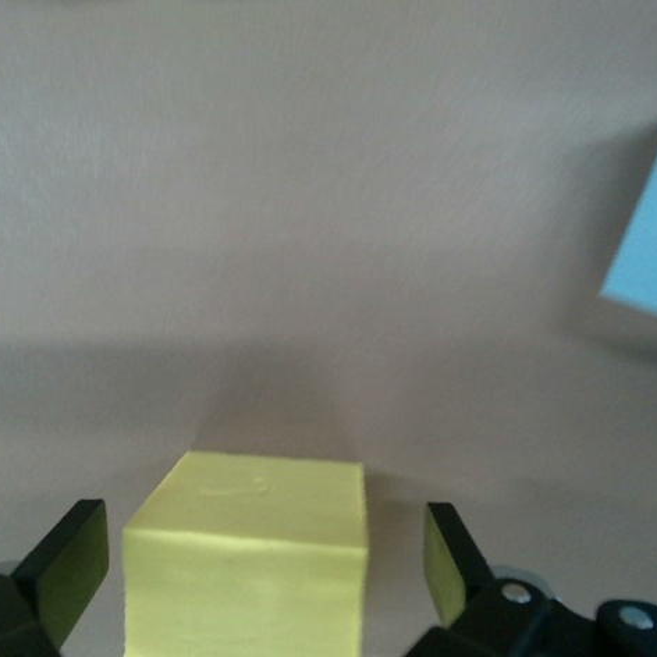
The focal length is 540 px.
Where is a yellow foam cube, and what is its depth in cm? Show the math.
Pixel: (247, 549)
Edge pixels: (123, 553), (366, 553)
Size in the image = 366 − 123 = 243 px
Real size ≈ 5.8 cm
Distance = focal length × real size ÷ size in the image = 540 × 5.8 ÷ 243 = 12.9 cm
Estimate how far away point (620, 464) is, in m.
0.178
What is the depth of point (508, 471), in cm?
18.1
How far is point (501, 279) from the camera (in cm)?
17.4
